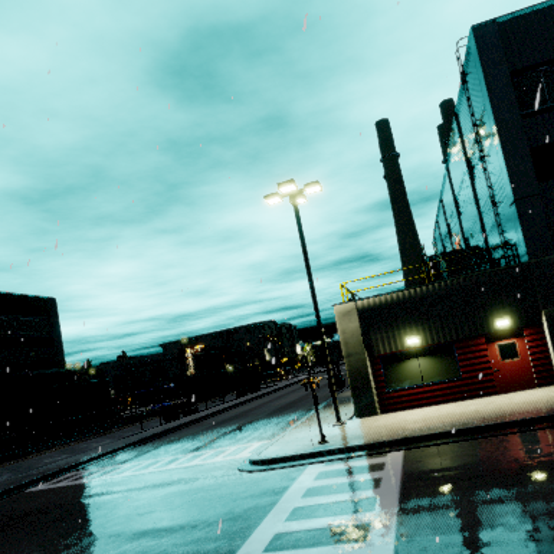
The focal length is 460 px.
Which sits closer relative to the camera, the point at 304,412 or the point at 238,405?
the point at 304,412

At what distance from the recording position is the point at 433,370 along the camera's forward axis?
723 inches

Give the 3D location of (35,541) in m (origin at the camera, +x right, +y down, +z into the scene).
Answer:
(-6.04, 6.71, 11.46)

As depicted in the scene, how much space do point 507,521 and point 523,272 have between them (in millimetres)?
13255

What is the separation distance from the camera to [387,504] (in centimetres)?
867

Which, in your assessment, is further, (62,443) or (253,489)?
(62,443)

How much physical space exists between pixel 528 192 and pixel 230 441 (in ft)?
55.9

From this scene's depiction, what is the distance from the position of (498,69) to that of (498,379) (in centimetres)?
1253

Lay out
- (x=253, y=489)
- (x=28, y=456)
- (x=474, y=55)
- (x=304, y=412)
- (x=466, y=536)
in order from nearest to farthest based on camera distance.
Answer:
(x=466, y=536)
(x=253, y=489)
(x=474, y=55)
(x=304, y=412)
(x=28, y=456)

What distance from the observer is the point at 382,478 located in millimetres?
10488

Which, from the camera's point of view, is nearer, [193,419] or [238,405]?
[193,419]

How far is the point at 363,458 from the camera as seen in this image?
12843 millimetres

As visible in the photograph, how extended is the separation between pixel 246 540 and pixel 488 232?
72.5ft

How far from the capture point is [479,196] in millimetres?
25518

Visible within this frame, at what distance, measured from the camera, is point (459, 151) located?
94.9ft

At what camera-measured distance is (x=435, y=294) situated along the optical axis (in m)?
18.7

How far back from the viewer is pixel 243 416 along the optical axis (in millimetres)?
32419

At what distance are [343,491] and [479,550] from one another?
4432 mm

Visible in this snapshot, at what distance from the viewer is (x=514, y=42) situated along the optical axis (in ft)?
62.7

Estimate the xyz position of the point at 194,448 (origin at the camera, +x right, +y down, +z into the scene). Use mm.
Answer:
(-3901, 8369, 21874)

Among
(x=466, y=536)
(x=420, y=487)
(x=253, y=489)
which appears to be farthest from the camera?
(x=253, y=489)

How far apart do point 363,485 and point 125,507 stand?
23.5 ft

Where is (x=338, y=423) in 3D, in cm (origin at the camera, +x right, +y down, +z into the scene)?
(253, 600, 1797)
